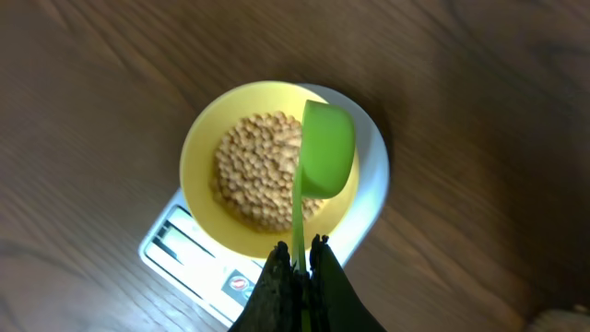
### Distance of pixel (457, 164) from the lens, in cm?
28.1 cm

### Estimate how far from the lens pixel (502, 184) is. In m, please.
0.279 m

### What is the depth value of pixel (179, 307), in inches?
10.7 in

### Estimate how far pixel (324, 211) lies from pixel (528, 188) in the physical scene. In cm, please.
20.5 cm

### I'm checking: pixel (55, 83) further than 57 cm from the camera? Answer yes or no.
No

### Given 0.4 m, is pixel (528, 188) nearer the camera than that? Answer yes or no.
Yes

